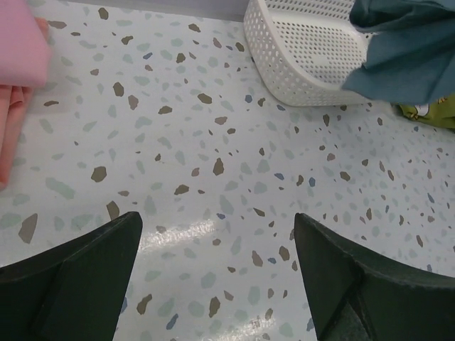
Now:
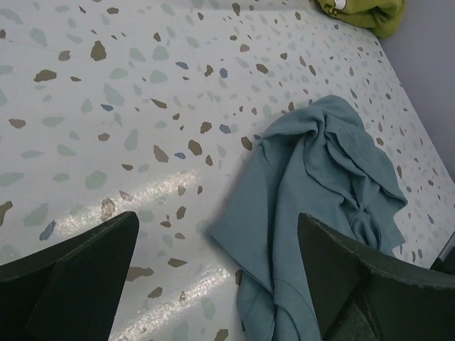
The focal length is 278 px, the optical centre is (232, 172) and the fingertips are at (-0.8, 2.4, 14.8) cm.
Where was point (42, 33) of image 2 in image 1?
[182, 154]
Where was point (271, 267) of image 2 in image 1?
out of view
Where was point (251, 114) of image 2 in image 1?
[332, 221]
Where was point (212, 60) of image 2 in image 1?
[303, 170]
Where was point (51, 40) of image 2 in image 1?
[188, 160]
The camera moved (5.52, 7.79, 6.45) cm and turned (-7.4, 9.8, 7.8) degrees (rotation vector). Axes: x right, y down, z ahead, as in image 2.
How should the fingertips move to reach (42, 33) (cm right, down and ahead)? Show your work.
Match in image 1: (182, 154)
Lens distortion: small
With the camera's turn undone = (182, 154) rotated by (7.4, -9.8, -7.8) degrees = (125, 127)
Parallax in y = 127 - 33 = 94 px
Pixels from centre = 127 - 172 = -45 px
Depth = (focal length × move down - pixels from centre × move ahead) / parallax = (278 × 7.79 - (-45) × 6.45) / 94 = (2165.62 - (-290.25)) / 94 = 2455.87 / 94 = 26.1 cm
Right of the camera ≈ -18.0 cm
Down from the camera ≈ -13.3 cm
From the fingertips = (right, down, depth) - fingertips = (-18.0, -13.3, 26.1) - (-0.8, 2.4, 14.8) = (-17.2, -15.7, 11.3) cm
If I closed now, would that point be between the fingertips? no
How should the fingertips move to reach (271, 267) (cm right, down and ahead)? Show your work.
Match in image 1: out of view, so can't triangulate
Depth ≈ 27.9 cm
Right of the camera = (x - centre x) × depth / focal length = (271 - 232) × 27.9 / 278 = 3.9 cm
Down from the camera = (y - centre y) × depth / focal length = (267 - 172) × 27.9 / 278 = 9.5 cm
From the fingertips = (right, down, depth) - fingertips = (3.9, 9.5, 27.9) - (-0.8, 2.4, 14.8) = (4.7, 7.1, 13.1) cm
If I closed now, would that point be between the fingertips? no
